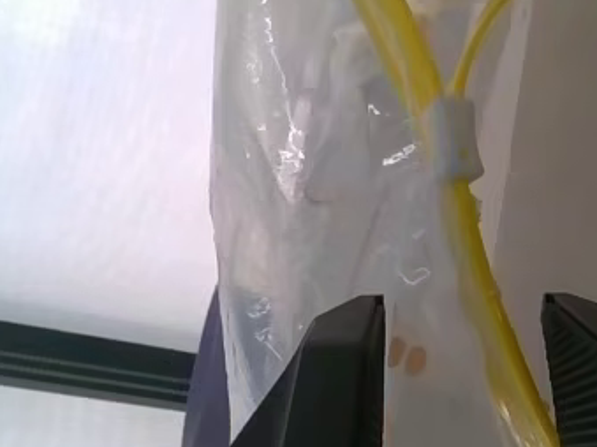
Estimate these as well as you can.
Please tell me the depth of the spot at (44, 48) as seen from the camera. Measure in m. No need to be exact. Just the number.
0.73
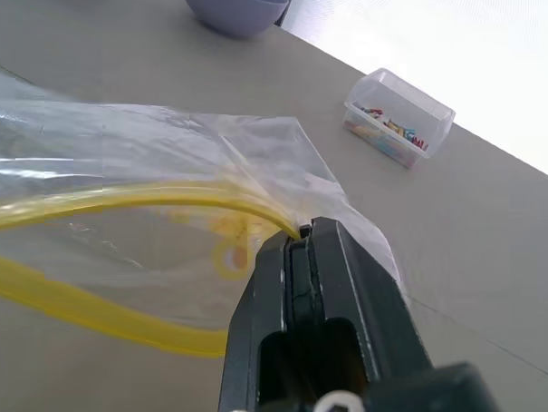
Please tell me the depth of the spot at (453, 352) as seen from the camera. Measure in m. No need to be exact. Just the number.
0.23
